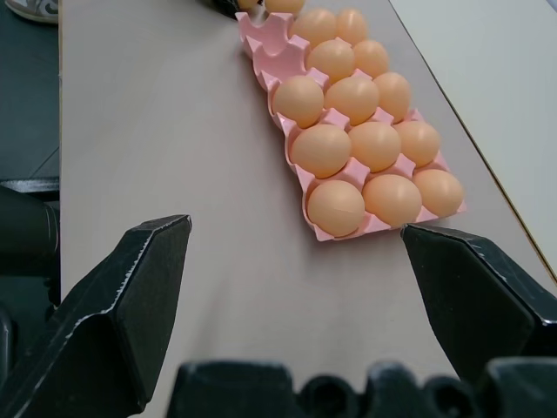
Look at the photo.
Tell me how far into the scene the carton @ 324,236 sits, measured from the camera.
0.222 m
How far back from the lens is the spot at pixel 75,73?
0.266 m
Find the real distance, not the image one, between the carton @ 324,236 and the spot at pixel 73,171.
0.171 m
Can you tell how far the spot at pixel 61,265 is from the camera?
0.196 m
